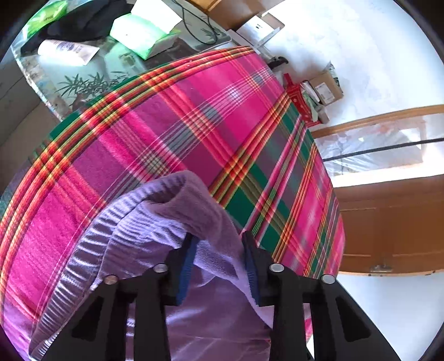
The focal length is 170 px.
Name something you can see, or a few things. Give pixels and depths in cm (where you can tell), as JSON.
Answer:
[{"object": "green box", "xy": [144, 36]}, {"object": "table", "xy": [116, 64], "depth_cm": 21.4}]

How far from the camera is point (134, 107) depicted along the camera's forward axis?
135 mm

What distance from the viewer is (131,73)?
0.235 meters

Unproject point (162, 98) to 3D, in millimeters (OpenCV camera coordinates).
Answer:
(-61, -96, 153)

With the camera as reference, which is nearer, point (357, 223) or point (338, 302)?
point (338, 302)

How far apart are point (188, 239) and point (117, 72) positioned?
1.076 ft

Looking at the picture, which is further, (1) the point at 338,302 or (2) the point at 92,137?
(2) the point at 92,137

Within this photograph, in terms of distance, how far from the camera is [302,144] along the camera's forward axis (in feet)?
1.092

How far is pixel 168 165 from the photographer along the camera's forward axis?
0.153 metres

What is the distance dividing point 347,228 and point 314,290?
152.1 cm

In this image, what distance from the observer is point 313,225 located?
1.068 feet

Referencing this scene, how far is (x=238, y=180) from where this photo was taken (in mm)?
204

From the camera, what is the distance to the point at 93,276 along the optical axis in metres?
0.092

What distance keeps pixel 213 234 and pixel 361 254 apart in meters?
1.343

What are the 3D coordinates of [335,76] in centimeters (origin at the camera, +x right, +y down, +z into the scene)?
(72.1, -71.7, 71.5)

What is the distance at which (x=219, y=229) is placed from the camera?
11.3 centimetres

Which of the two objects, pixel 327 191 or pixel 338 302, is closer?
pixel 338 302

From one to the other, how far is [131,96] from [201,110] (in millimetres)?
81
